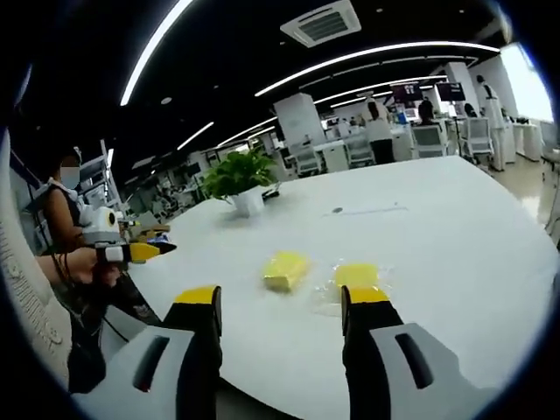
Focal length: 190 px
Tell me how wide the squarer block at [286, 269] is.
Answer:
0.105 m.
